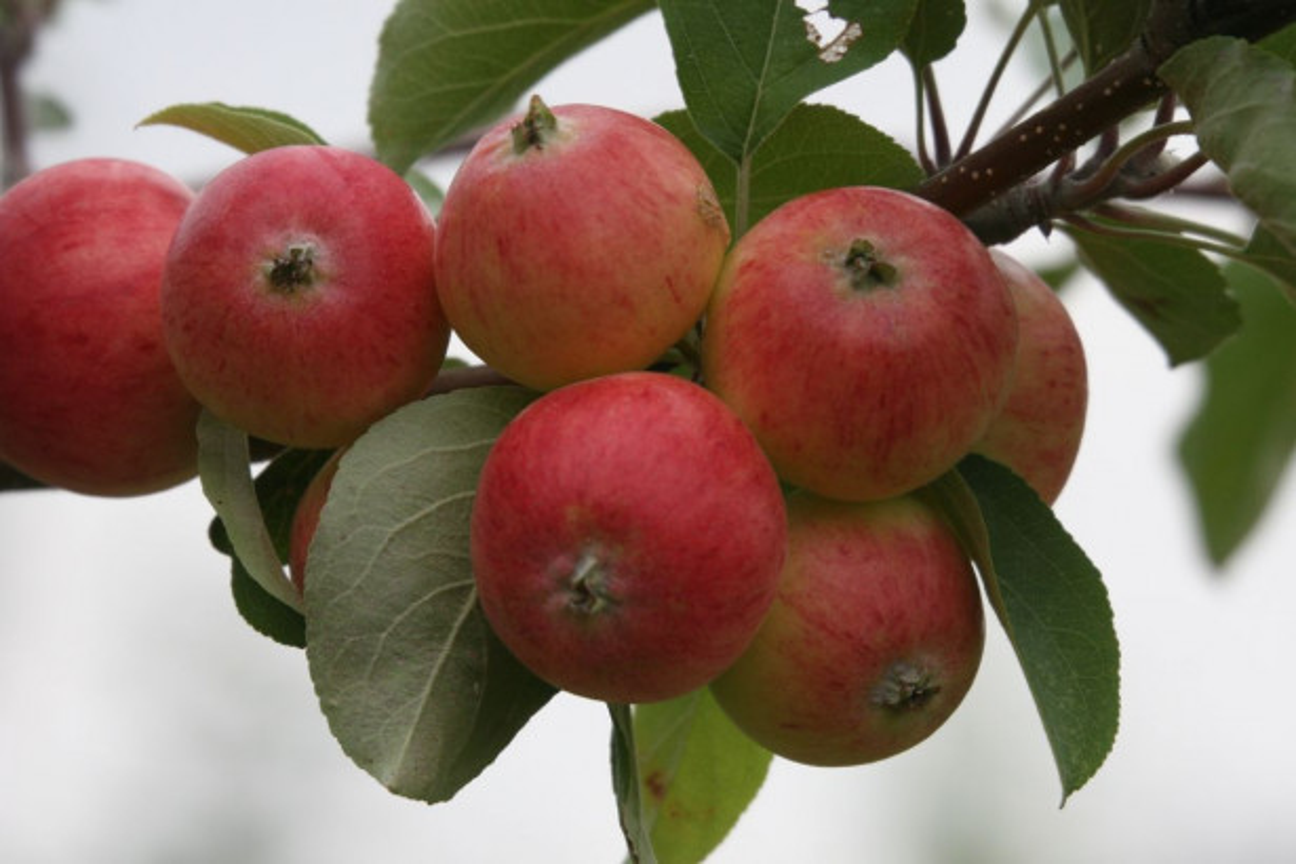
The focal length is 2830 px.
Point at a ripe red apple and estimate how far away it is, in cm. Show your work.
Pixel: (626, 538)
Edge pixels: (614, 698), (639, 374)
Size in pixels = sqrt((639 - 614)^2 + (698 - 374)^2) = 325 px
Physical size: about 5.7 cm
Distance = focal length * physical size / size in pixels = 2830 * 5.7 / 325 = 49.6 cm
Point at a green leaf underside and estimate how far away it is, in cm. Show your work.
Pixel: (411, 603)
Edge pixels: (411, 405), (416, 797)
Size in pixels = sqrt((416 - 411)^2 + (797 - 405)^2) = 392 px
Physical size: about 7.4 cm
Distance = focal length * physical size / size in pixels = 2830 * 7.4 / 392 = 53.4 cm
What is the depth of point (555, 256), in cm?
51.2
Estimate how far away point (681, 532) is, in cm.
48.9
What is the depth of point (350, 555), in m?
0.529
